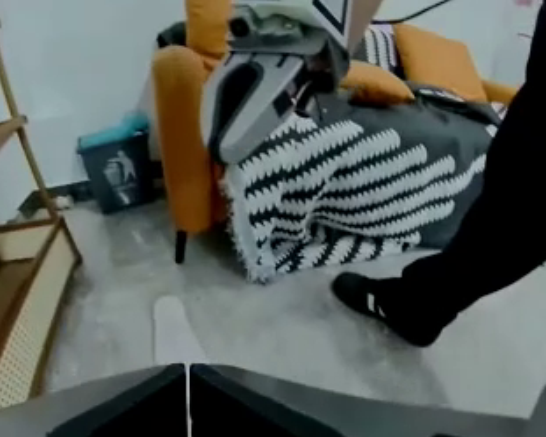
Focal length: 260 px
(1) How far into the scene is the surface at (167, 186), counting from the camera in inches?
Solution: Somewhere near 21.4 in.
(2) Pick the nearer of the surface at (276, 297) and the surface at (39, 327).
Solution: The nearer one is the surface at (39, 327).
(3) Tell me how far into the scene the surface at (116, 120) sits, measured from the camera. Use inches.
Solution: Somewhere near 36.1 in.
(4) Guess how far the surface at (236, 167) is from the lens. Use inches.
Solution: I'd estimate 19.9 in.
